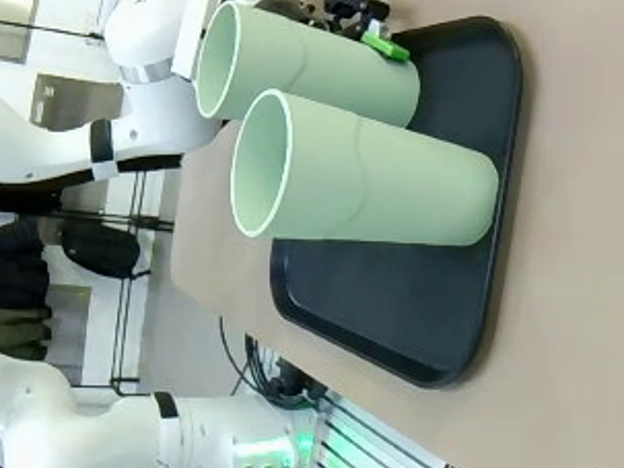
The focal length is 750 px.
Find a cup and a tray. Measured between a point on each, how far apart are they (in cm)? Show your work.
Cup: pixel (322, 172), depth ≈ 40.5 cm
Tray: pixel (404, 306), depth ≈ 56.9 cm
Offset in the image plane ≈ 9.5 cm
Depth offset = 56.9 - 40.5 = 16.4 cm
Straight-line distance = √(offset in the image plane² + depth offset²) = √(9.5² + 16.4²) = 19.0 cm
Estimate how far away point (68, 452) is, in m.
0.841
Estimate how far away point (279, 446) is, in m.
0.978
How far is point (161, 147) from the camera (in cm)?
76.1
